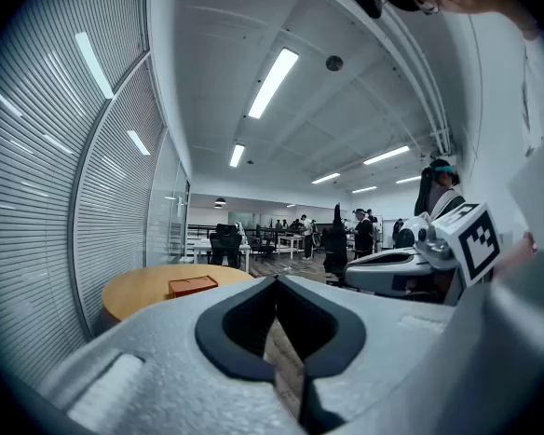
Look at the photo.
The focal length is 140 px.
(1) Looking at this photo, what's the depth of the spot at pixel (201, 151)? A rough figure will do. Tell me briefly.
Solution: Looking through the camera, the spot at pixel (201, 151) is about 161 in away.
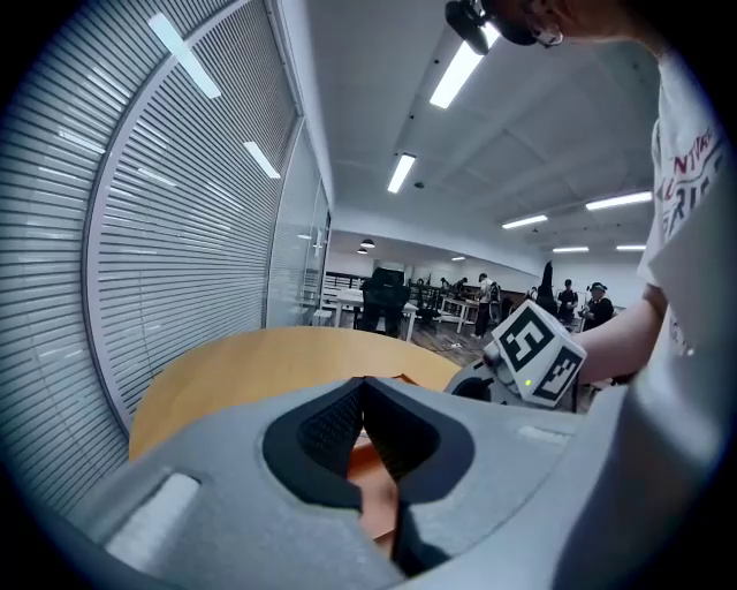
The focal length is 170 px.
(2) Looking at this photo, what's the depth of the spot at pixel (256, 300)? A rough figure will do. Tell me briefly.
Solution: Looking through the camera, the spot at pixel (256, 300) is about 43 in away.
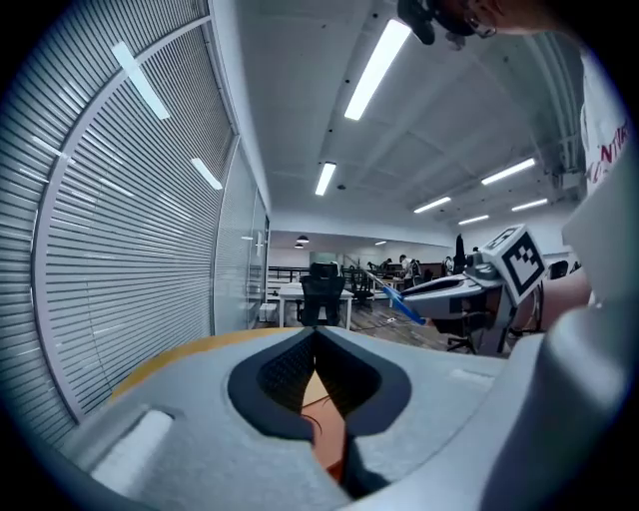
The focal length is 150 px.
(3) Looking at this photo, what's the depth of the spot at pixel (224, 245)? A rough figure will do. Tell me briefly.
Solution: Looking through the camera, the spot at pixel (224, 245) is about 50 in away.
